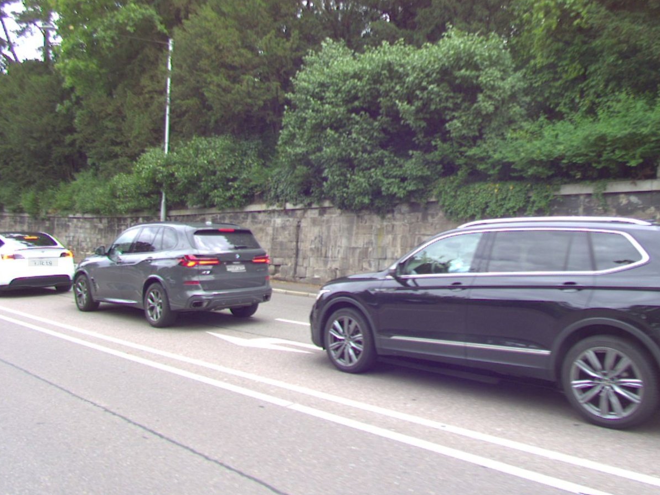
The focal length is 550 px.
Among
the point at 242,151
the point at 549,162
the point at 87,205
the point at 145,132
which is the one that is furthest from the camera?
the point at 87,205

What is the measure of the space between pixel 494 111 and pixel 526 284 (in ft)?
26.5

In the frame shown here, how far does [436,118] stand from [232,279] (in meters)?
6.43

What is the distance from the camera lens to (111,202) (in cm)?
2547

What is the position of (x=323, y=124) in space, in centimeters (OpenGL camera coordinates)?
(-16, 323, -1480)

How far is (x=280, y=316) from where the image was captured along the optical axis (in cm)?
1112

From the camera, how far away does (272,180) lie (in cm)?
1750

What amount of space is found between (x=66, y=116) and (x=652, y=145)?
29517 mm

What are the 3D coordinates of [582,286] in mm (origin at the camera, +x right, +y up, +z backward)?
(2087, -313, -4458)

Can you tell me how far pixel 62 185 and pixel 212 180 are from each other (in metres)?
16.9

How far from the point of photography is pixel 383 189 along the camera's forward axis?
1372cm

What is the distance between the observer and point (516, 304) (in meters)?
4.82

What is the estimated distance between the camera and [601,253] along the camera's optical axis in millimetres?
4530

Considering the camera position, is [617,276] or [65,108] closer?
[617,276]

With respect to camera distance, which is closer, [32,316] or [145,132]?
[32,316]

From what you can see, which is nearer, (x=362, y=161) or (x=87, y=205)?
(x=362, y=161)

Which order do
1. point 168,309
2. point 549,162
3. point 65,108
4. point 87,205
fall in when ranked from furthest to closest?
1. point 65,108
2. point 87,205
3. point 549,162
4. point 168,309

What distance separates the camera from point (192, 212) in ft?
70.0

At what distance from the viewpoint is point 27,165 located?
107 feet

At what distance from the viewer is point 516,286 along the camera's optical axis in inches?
190

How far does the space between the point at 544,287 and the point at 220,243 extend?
5920mm

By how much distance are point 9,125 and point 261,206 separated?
27.1 m

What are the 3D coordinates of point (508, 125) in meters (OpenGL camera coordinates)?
(4.04, 2.68, -12.20)
